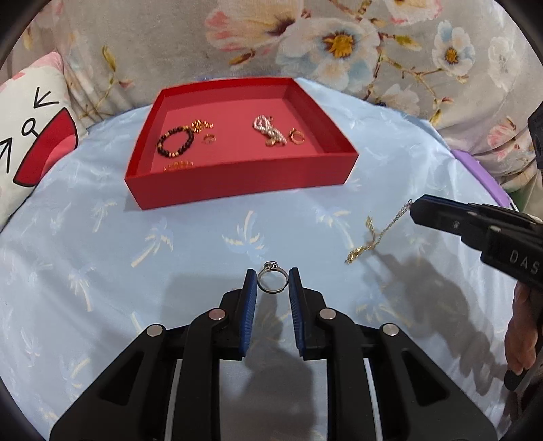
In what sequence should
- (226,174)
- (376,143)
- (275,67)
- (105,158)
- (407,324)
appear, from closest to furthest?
(407,324) → (226,174) → (105,158) → (376,143) → (275,67)

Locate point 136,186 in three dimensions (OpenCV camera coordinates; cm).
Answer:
(-12.7, -3.2, 16.5)

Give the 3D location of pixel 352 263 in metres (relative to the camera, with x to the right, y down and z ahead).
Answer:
(0.070, 0.038, 0.170)

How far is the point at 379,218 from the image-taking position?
21.0 cm

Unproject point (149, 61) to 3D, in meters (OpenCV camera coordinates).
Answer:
(-0.248, -0.321, 0.275)

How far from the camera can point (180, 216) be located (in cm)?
19.0

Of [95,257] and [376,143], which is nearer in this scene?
[95,257]

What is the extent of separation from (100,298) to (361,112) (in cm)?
48.3

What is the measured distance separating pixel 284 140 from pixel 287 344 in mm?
244

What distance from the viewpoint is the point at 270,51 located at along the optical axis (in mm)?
311

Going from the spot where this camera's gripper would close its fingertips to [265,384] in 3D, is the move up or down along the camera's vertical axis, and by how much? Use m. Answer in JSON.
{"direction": "down", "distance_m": 0.069}

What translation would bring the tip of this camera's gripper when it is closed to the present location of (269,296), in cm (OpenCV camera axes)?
(-0.1, 2.1, 1.6)

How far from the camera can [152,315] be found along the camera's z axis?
0.407ft

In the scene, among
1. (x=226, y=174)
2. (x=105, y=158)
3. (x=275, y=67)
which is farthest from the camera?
(x=275, y=67)

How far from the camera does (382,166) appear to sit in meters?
0.278

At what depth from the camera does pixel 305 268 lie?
16.5 centimetres

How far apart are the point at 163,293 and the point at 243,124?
261 millimetres

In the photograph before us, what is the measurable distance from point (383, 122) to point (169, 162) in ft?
1.265

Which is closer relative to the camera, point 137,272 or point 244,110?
point 137,272

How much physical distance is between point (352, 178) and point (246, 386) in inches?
9.77

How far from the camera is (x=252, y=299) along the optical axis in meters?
0.095

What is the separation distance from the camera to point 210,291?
14.4cm

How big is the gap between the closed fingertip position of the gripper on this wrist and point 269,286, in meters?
0.010

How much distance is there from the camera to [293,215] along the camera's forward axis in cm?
20.2

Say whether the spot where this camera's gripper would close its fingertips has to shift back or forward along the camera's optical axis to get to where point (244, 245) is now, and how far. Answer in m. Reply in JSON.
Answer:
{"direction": "forward", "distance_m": 0.045}

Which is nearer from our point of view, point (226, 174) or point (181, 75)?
point (226, 174)

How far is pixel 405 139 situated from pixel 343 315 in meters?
0.387
